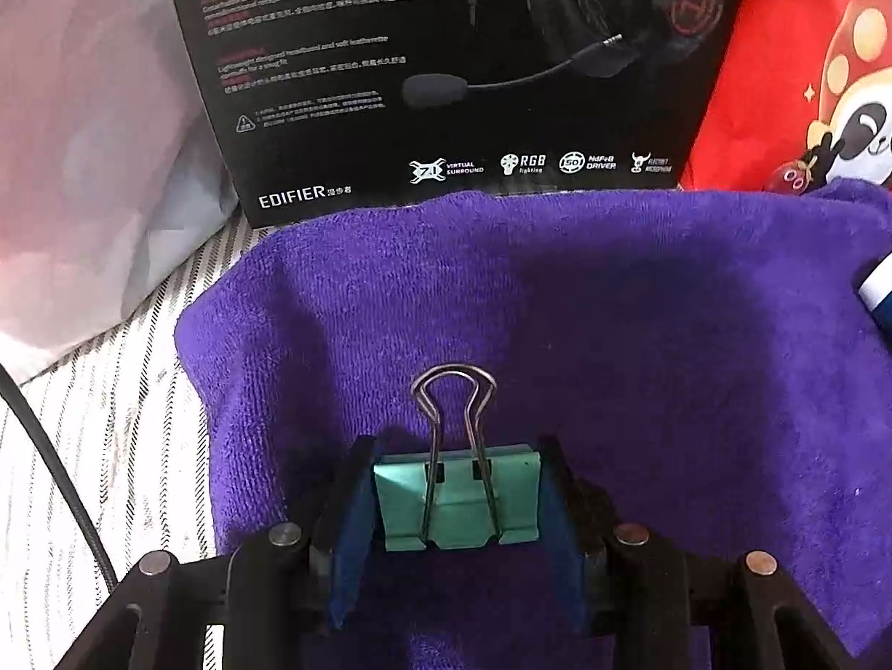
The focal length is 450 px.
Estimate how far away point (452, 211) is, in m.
0.14
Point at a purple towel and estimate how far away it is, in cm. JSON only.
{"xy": [700, 350], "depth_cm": 14.2}
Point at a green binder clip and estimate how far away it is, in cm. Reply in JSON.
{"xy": [445, 498], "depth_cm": 10.5}
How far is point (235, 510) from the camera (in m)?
0.09
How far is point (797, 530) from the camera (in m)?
0.11
